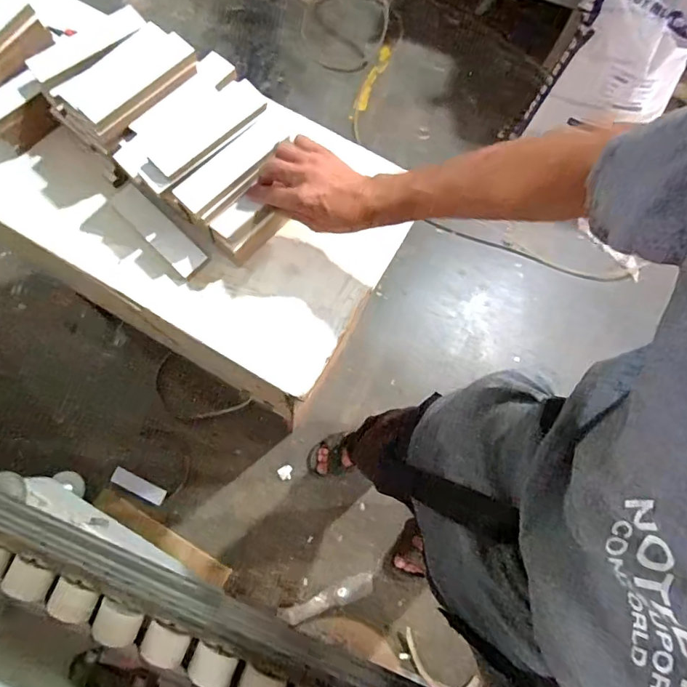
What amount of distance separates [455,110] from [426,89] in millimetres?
187

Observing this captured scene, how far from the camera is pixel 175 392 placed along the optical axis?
4.153 ft

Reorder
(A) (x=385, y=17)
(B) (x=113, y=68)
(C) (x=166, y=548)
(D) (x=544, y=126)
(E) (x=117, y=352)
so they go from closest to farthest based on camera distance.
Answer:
(B) (x=113, y=68), (C) (x=166, y=548), (E) (x=117, y=352), (D) (x=544, y=126), (A) (x=385, y=17)

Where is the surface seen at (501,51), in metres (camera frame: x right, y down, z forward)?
(0.547, -1.023, 1.720)

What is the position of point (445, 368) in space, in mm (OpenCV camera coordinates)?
(286, 72, 1394)

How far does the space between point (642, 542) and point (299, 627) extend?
1.10 m

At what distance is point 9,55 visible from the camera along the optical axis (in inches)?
21.83

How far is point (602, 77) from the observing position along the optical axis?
4.567 feet

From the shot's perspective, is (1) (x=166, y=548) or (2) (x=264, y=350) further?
(1) (x=166, y=548)

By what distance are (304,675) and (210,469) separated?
93.5 centimetres

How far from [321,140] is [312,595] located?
3.416 ft

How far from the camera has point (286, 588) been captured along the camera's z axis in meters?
1.17

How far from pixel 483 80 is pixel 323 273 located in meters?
1.53

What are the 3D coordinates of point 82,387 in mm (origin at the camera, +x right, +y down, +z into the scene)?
(-705, 120, 1237)

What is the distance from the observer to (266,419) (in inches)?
50.60

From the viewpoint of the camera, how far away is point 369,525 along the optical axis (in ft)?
4.07

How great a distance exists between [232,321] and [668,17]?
1.48 metres

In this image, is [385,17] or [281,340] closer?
[281,340]

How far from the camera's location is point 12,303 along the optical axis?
4.331 feet

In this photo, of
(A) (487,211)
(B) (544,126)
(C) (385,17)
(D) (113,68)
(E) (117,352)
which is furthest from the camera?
(C) (385,17)

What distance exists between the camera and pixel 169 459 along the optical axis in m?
1.23

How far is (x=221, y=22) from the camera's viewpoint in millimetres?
1581

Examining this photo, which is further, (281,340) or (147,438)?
(147,438)
